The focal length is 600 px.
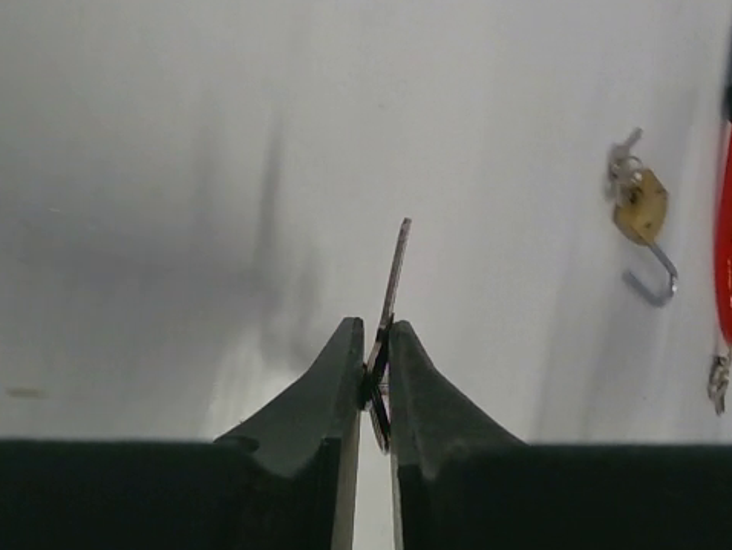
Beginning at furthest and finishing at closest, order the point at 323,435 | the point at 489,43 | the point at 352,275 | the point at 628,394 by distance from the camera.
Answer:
the point at 628,394 → the point at 489,43 → the point at 352,275 → the point at 323,435

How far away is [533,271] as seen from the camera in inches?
9.32

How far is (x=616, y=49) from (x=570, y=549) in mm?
272

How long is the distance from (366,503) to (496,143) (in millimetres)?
130

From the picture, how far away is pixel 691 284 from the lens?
0.350 meters

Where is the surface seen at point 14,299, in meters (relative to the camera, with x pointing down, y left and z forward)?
(0.005, 0.069, 0.119)

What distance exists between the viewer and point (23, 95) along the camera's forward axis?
115 millimetres

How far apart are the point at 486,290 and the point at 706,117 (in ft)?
0.704

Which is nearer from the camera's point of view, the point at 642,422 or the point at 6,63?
the point at 6,63

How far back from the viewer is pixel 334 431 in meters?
0.083

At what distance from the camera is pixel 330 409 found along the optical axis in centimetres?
9.2

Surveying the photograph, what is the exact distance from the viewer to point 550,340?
252mm

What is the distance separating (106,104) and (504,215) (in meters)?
0.142

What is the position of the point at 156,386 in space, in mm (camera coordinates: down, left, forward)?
(26, 49, 141)

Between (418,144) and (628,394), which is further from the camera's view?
(628,394)

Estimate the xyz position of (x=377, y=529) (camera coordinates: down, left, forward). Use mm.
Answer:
(84, -4, 198)

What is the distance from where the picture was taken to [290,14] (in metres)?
0.149

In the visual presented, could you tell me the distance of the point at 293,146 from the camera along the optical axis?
6.13 inches

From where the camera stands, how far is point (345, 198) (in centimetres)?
16.9

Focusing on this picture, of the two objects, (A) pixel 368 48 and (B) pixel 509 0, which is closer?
(A) pixel 368 48

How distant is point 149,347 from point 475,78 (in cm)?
13.4

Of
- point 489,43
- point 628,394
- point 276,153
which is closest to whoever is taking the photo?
point 276,153
